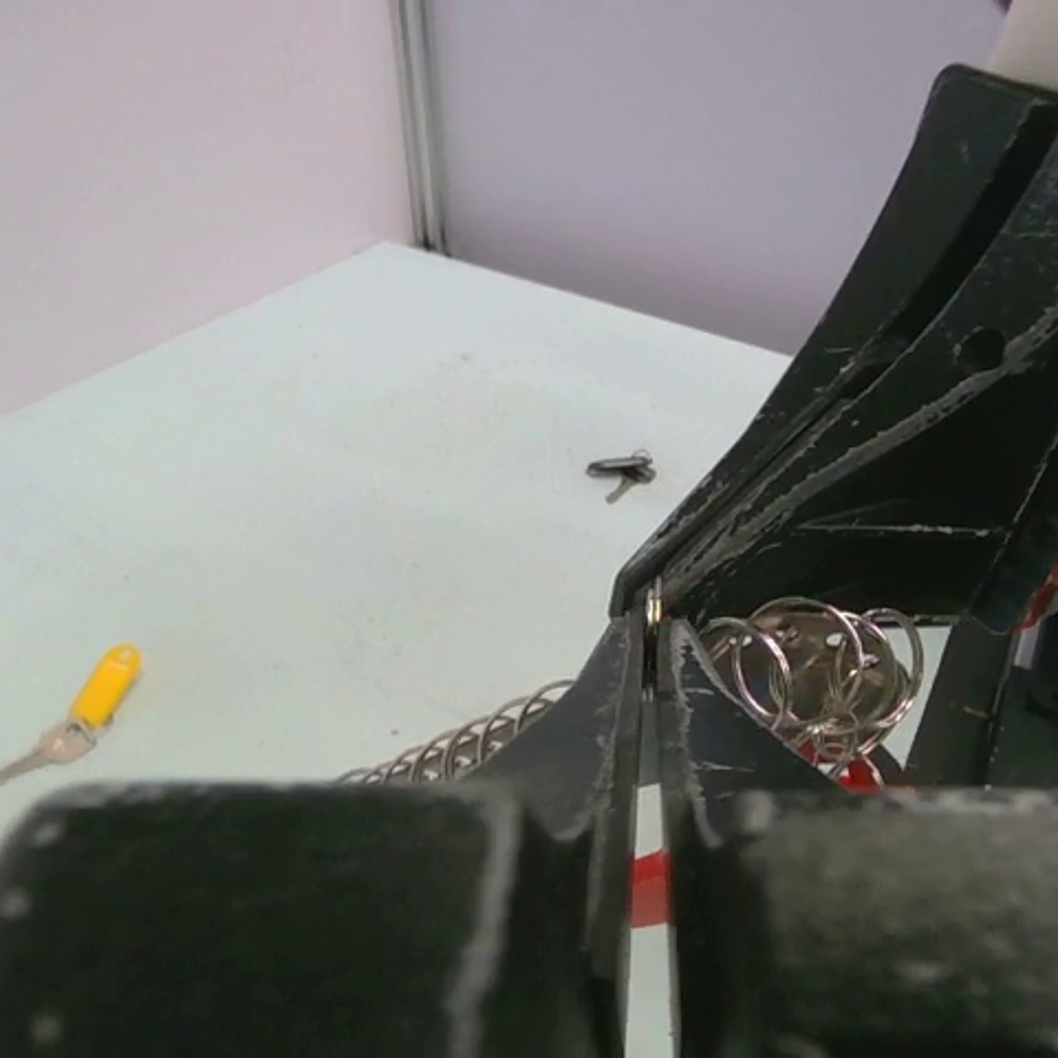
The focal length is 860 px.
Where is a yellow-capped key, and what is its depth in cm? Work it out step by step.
Location: (117, 666)
Edges: (85, 721), (130, 646)
Apparent size = √((130 − 85)² + (721 − 646)²) = 87 px
Actual size ≈ 4.3 cm
Depth = focal length × actual size ÷ apparent size = 860 × 4.3 ÷ 87 = 42.5 cm
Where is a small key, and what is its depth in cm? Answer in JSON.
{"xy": [65, 739], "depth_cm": 43.1}
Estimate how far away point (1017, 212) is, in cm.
15.4
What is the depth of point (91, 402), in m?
0.67
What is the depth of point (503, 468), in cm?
64.5
